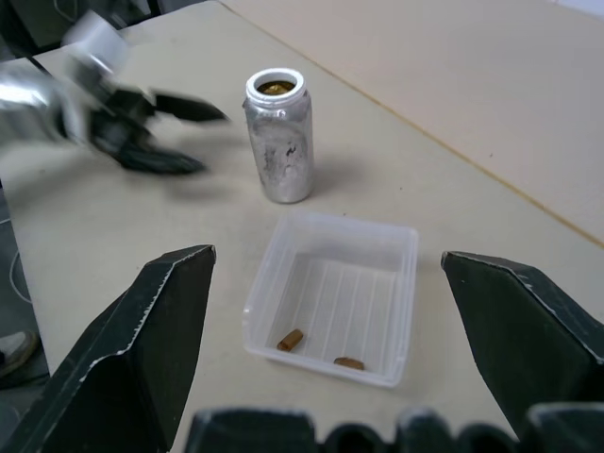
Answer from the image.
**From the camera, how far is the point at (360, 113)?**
16.3 in

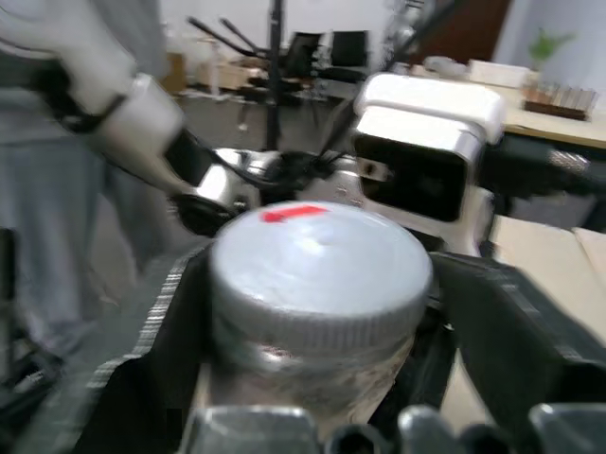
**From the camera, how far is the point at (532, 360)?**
2.5 in

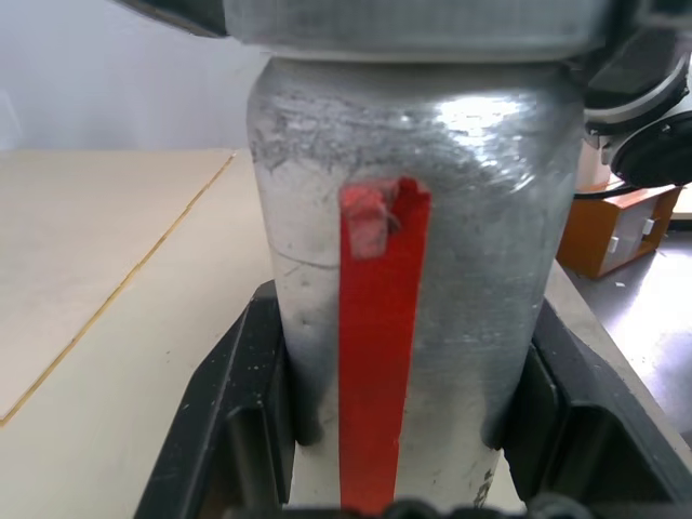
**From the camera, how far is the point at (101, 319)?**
12.7 in

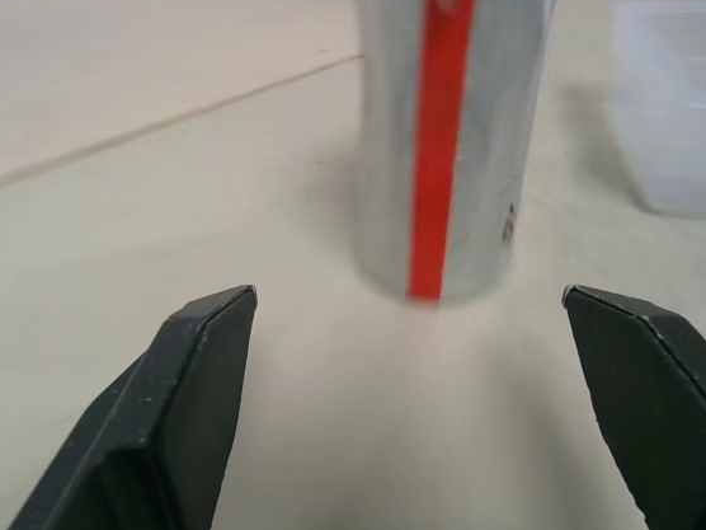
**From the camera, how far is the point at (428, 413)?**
4.7 in

